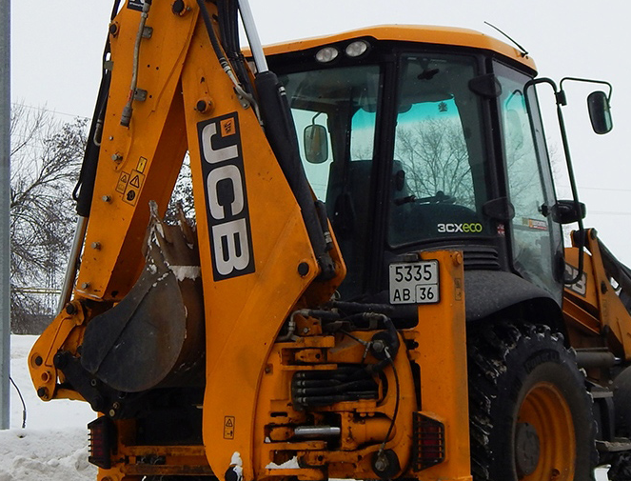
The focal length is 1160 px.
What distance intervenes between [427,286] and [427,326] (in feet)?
0.64

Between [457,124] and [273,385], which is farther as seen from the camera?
[457,124]

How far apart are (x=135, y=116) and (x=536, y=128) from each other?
8.73 ft

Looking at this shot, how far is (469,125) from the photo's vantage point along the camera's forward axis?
6649 mm

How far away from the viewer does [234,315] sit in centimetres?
561

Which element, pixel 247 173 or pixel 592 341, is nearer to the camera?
pixel 247 173

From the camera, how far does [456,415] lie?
5596mm

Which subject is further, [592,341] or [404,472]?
[592,341]

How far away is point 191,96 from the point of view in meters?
5.95

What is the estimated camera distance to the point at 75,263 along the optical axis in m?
6.29

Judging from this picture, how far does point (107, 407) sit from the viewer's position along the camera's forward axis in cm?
601

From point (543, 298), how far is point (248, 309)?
1.88 m

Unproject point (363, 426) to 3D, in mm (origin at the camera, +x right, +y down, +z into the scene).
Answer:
(229, 892, 5578)

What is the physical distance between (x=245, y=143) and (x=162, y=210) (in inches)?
24.7

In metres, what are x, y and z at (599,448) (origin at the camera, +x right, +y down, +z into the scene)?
(1.70, 1.25, 6.90)

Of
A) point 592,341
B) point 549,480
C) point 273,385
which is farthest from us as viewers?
point 592,341

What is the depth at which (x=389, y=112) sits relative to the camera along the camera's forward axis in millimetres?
6412

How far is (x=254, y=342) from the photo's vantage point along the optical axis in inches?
216

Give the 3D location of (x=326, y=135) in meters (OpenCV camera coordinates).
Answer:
(0.07, -0.60, 6.66)

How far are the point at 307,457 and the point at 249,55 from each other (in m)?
2.33

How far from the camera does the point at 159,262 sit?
5.75 m

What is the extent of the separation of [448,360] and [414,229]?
3.33 ft

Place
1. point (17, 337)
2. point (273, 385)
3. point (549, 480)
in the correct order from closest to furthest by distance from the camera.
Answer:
point (273, 385) < point (549, 480) < point (17, 337)
